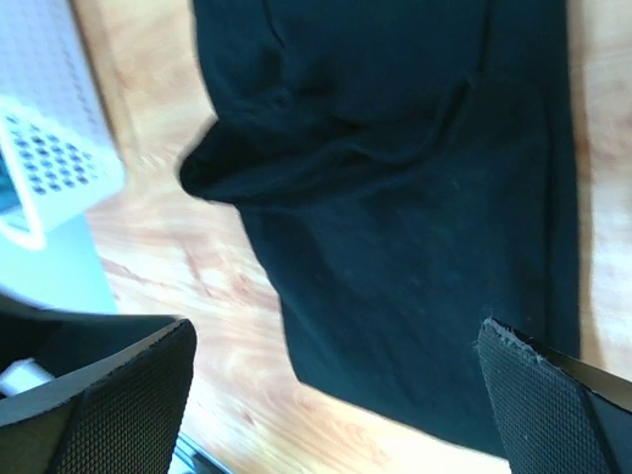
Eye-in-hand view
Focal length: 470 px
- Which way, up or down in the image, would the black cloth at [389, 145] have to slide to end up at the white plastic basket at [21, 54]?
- Up.
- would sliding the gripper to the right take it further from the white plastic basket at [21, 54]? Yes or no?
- Yes.
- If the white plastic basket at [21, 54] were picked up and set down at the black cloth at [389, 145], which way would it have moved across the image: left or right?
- Right.
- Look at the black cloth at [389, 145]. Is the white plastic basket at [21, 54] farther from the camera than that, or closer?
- Farther.
